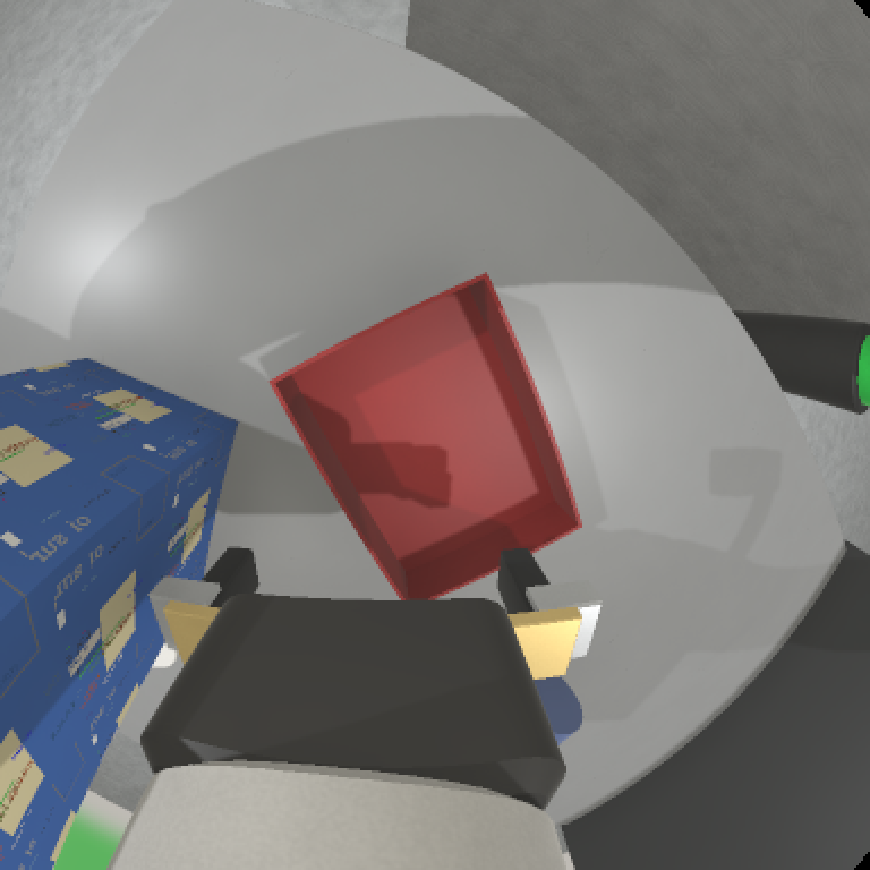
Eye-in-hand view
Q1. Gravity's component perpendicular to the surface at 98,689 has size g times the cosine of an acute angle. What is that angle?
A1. roughly 90 degrees

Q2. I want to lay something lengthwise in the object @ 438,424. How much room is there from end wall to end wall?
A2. roughly 5 inches

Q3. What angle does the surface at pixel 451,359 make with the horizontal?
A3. roughly 0 degrees

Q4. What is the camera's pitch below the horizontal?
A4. roughly 72 degrees

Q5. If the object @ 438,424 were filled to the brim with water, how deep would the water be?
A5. roughly 1 inch

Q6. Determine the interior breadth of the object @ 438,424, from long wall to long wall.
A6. roughly 4 inches

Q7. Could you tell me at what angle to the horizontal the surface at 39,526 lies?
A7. roughly 90 degrees

